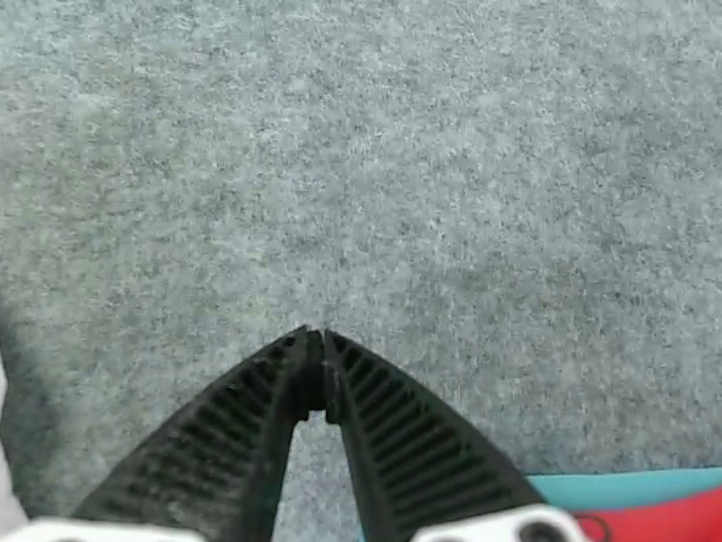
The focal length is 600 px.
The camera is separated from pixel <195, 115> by 8.1 in.
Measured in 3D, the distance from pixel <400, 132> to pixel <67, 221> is 4.5 in.
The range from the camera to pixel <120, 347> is 7.2 in.
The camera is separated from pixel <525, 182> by 8.1 in.
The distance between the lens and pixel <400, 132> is 8.2 in.
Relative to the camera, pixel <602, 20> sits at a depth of 8.9 in.
